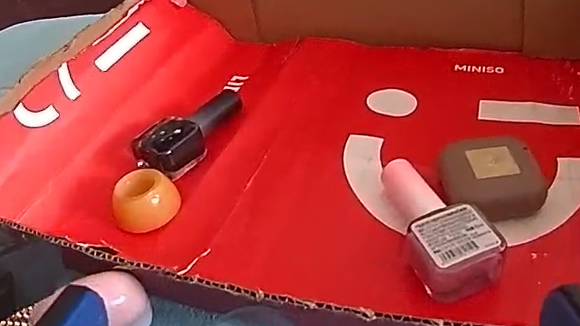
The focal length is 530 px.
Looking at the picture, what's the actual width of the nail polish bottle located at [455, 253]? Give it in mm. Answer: 33 millimeters
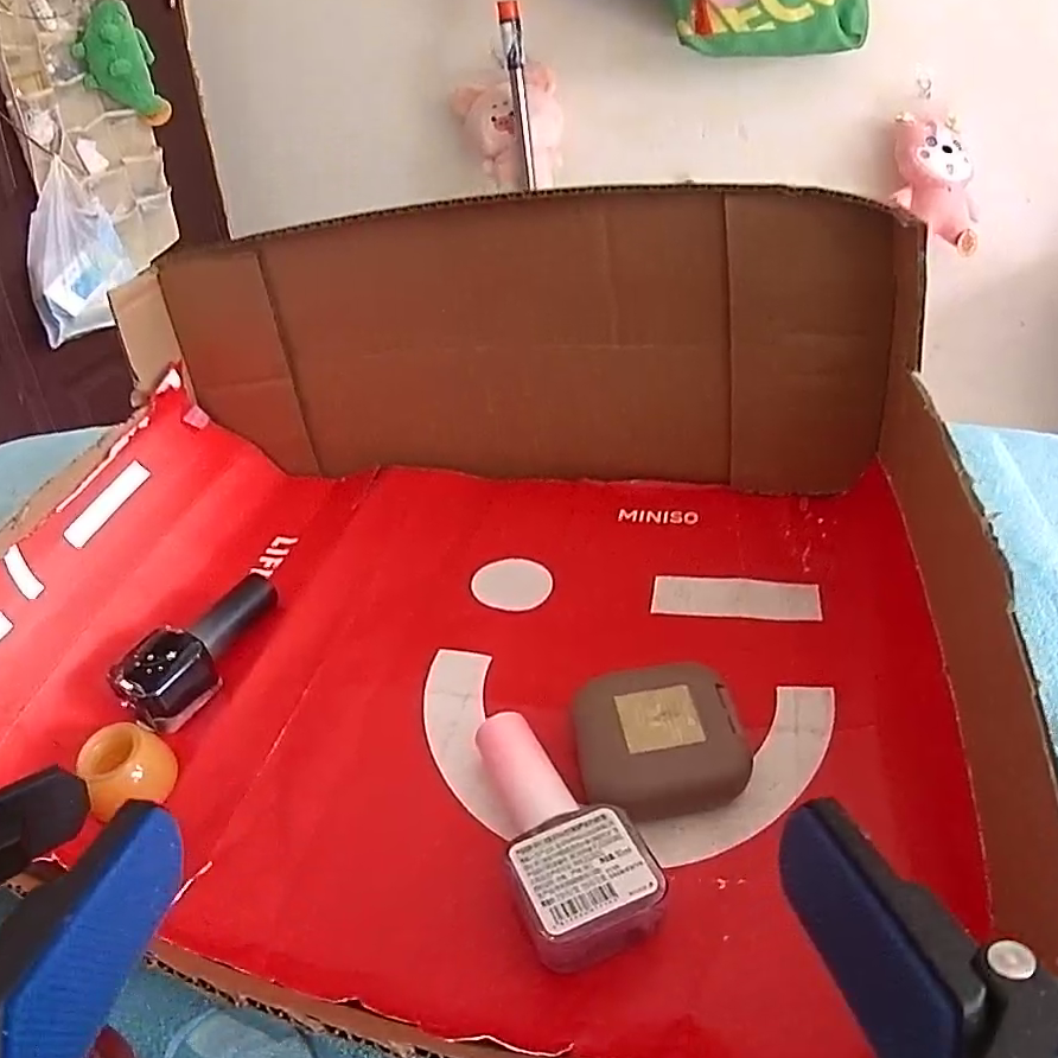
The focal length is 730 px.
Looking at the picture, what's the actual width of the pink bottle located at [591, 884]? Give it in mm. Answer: 31 millimeters
